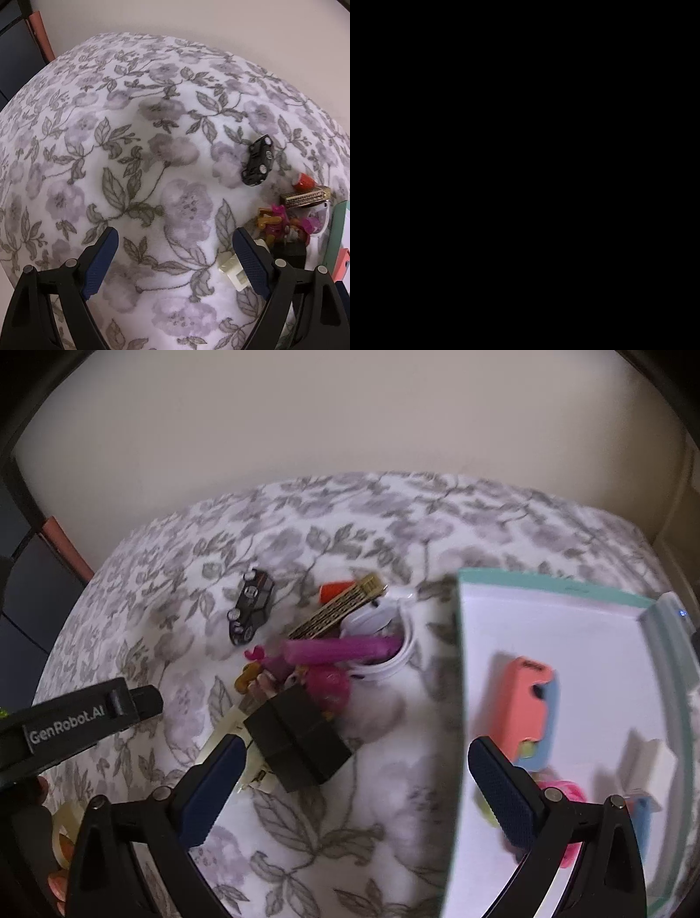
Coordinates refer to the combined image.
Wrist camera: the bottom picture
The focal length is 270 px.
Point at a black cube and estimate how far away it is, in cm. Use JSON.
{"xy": [297, 739], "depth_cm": 12.4}
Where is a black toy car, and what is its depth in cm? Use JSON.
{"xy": [252, 606], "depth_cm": 20.5}
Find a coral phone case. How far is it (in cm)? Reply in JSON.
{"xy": [527, 700], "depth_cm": 13.4}
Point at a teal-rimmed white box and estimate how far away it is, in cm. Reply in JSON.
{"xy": [569, 656], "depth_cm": 15.8}
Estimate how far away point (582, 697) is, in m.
0.142
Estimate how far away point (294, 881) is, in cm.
12.5
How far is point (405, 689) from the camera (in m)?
0.176
